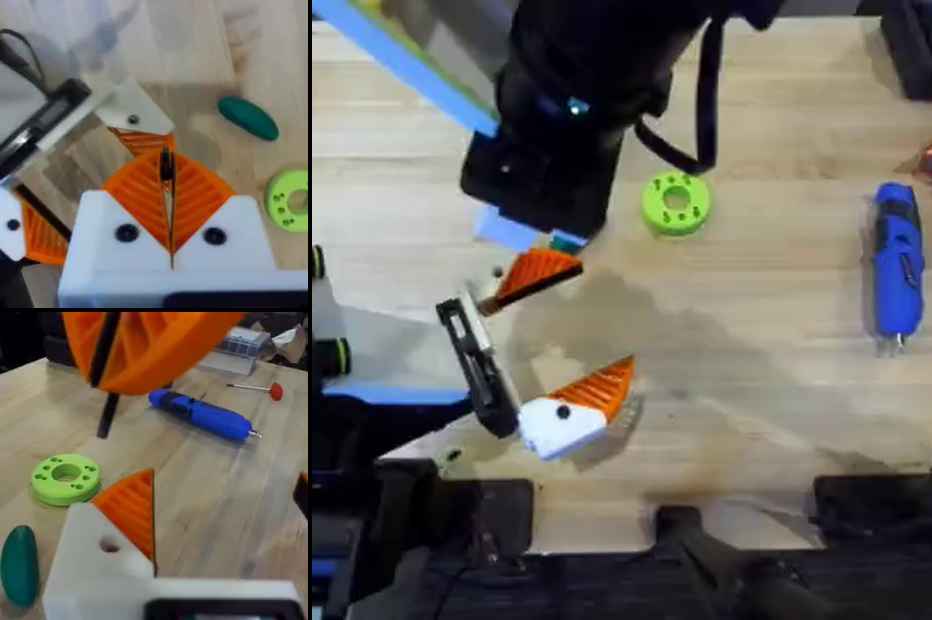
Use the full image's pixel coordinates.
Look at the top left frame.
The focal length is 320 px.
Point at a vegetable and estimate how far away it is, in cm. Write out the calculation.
Location: (247, 118)
Edge pixels: (218, 98), (279, 135)
Apparent size = sqrt((279 - 218)^2 + (135 - 98)^2) = 71 px
Real size: about 9.2 cm
Depth = focal length * real size / apparent size = 320 * 9.2 / 71 = 41.5 cm
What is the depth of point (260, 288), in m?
0.110
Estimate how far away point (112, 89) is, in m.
0.239
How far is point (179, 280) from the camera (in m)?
0.112
